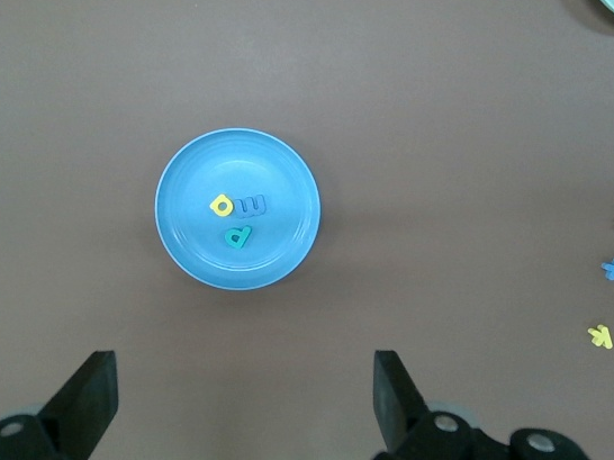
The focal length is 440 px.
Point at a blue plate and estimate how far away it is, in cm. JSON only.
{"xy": [181, 246], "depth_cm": 53.5}
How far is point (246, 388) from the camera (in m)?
0.581
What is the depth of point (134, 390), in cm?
57.9
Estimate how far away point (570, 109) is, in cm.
53.3
